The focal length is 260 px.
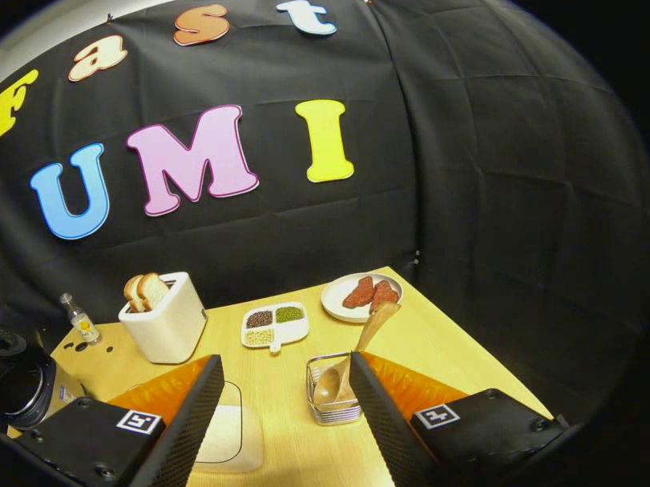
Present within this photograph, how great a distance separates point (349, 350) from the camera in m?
0.474

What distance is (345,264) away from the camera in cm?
94.2

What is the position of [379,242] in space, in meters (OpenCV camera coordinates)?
(0.211, -0.005, 0.976)

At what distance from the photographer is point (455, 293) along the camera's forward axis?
92.1 cm

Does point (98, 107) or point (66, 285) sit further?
point (66, 285)

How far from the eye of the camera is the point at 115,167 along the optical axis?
0.544 meters

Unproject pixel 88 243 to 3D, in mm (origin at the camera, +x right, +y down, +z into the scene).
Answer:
(-734, 0, 554)

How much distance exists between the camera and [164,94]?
1.790 ft

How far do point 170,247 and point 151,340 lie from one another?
36.8cm

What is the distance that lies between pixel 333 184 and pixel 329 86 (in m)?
0.418

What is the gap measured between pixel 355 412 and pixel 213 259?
64.7 centimetres

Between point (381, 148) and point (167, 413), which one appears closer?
point (167, 413)

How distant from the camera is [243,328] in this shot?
562 millimetres

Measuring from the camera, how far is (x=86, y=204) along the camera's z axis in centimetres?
52.4

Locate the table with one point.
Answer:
[297, 463]

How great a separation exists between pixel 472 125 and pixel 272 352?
992mm

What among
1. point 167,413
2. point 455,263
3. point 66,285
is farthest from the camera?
point 455,263

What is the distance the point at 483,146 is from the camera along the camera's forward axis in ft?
2.313
